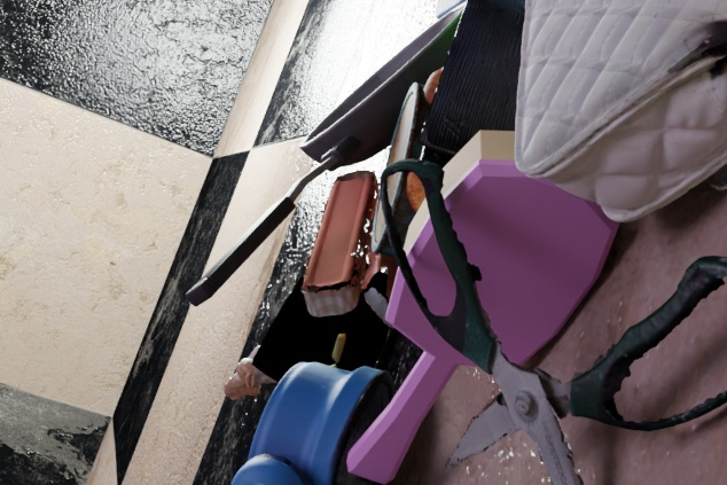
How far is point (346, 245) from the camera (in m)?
0.736
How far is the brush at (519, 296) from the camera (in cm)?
55.5
